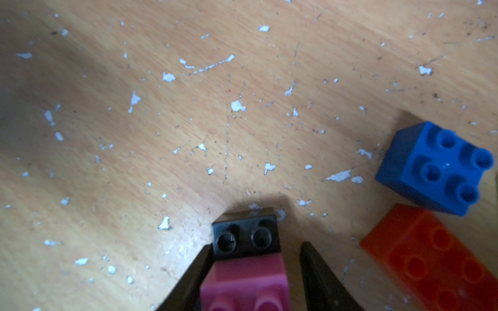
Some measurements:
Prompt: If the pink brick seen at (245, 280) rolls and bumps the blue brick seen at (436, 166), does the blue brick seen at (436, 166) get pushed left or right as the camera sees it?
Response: right

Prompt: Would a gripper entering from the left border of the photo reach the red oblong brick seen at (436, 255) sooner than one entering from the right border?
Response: no

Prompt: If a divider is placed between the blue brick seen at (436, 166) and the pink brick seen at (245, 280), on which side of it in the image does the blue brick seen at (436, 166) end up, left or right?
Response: right

